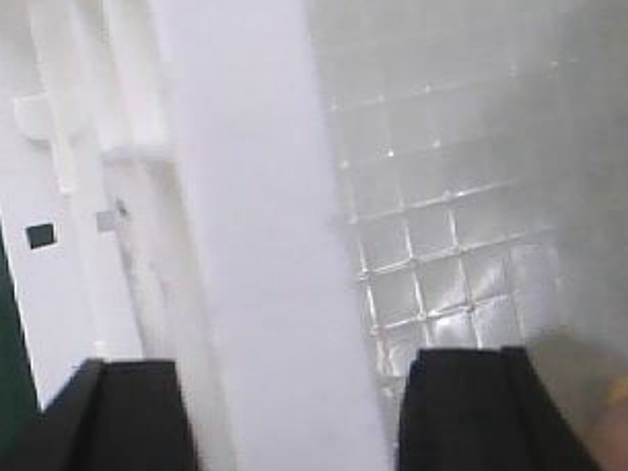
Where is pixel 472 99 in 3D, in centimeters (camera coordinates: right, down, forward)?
(5.5, -4.7, 34.8)

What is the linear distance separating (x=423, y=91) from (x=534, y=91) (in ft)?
0.138

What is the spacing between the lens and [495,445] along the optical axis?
0.292ft

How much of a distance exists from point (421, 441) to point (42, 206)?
28.3cm

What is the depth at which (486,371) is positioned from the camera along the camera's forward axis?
0.324 ft

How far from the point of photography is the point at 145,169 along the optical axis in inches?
5.00

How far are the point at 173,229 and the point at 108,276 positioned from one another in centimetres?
18.1

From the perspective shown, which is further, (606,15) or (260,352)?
(606,15)

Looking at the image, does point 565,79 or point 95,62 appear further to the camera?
point 565,79

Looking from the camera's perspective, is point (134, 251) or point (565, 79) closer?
point (134, 251)

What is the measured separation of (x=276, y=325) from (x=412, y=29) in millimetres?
265

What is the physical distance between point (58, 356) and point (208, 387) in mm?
269

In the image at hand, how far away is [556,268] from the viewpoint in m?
0.357

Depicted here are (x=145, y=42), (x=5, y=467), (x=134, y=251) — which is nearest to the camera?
(x=5, y=467)

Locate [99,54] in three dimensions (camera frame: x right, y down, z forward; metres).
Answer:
(-0.036, -0.031, 0.170)

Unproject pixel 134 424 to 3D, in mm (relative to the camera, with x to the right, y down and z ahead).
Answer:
(-17, 18, 99)

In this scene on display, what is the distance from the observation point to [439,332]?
1.137 ft

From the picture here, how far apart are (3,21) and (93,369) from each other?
0.910ft

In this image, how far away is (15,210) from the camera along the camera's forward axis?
35.2 centimetres

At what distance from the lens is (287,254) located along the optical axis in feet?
0.307

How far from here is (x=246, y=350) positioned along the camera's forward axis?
91 mm

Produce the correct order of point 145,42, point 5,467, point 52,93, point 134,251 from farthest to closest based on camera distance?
point 52,93 > point 134,251 > point 145,42 > point 5,467

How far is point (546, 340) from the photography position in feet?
1.163
